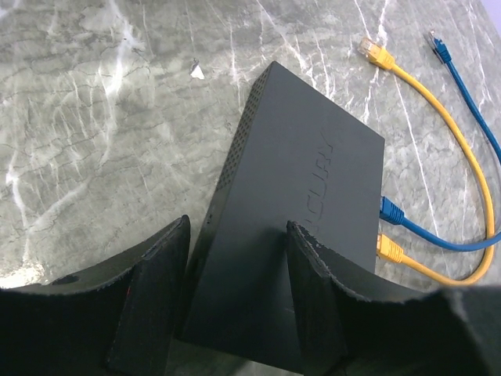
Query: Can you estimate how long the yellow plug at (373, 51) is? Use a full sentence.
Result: The estimate for the length of the yellow plug at (373, 51) is 0.04 meters.
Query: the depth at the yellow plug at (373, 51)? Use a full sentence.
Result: The yellow plug at (373, 51) sits 0.28 meters from the camera.
